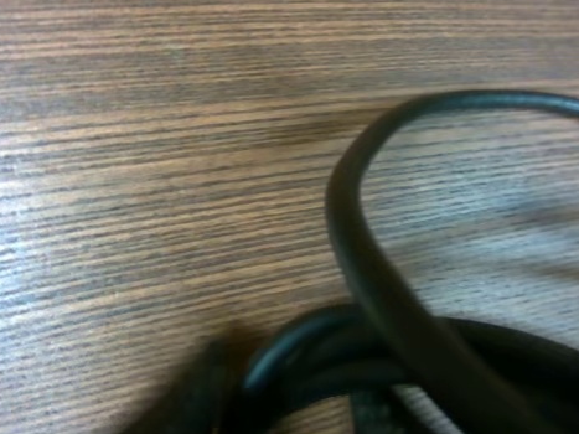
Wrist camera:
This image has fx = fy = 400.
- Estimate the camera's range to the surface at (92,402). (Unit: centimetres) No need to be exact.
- Estimated at 10 centimetres.
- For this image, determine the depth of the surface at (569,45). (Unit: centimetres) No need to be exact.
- Depth: 13 centimetres.
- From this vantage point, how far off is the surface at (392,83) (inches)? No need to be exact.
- It's about 5 inches away.
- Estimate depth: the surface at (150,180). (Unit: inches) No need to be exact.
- Roughly 4 inches from the viewpoint.
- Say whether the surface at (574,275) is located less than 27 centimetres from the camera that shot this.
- yes
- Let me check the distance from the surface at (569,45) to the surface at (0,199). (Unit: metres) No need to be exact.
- approx 0.17 metres
